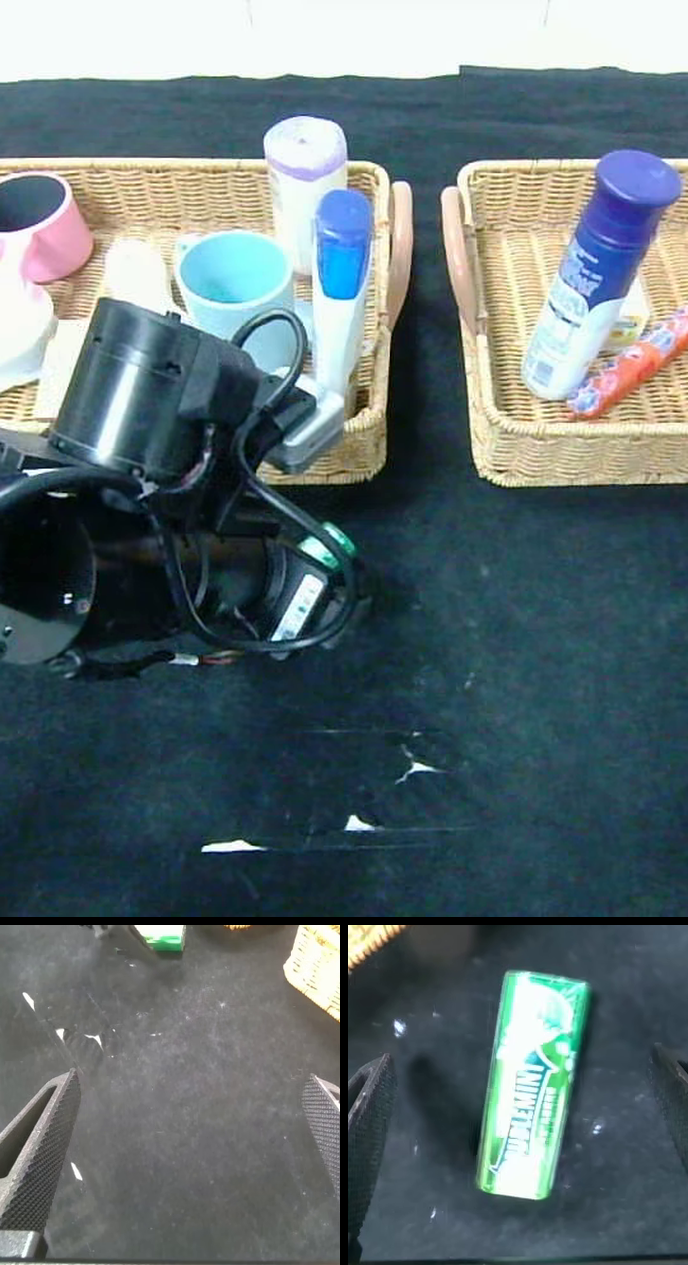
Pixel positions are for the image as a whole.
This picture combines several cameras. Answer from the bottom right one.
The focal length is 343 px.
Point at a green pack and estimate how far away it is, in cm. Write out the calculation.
Location: (536, 1085)
Edge pixels: (514, 1196), (548, 975)
Span in pixels = √((548 − 514)² + (1196 − 975)²) = 224 px
Actual span ≈ 8.0 cm
Depth = focal length × actual span ÷ span in pixels = 343 × 8.0 ÷ 224 = 12.2 cm
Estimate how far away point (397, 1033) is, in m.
0.136
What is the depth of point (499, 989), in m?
0.133
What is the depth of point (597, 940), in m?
0.129
